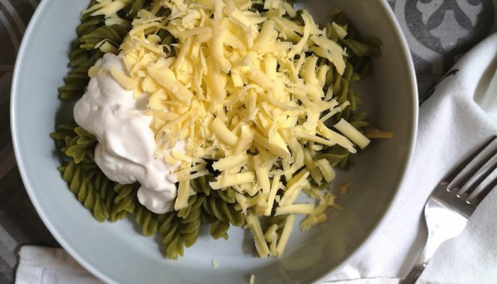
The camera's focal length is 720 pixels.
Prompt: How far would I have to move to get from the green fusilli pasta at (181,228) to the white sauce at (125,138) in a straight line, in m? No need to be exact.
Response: 0.06 meters

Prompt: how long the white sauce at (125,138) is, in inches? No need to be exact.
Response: 3 inches

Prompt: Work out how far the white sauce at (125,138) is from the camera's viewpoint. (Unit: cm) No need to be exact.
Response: 31 centimeters

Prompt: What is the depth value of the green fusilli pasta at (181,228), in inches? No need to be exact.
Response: 13 inches

